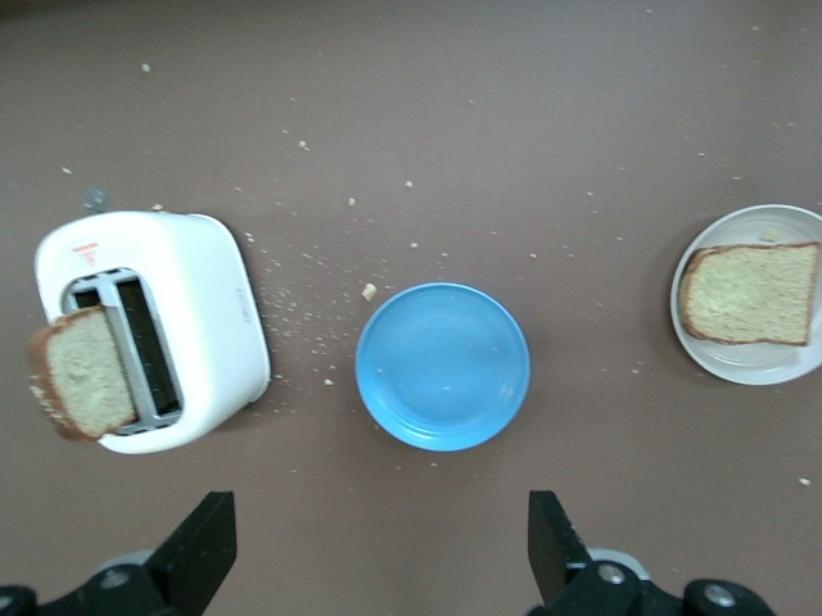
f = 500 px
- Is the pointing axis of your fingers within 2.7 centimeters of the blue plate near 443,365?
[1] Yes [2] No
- 2
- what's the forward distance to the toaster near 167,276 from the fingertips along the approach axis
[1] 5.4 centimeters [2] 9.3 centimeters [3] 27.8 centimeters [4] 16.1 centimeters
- 3
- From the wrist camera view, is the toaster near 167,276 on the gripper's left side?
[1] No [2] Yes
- 2
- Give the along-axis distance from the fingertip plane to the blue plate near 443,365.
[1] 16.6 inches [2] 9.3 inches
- 1
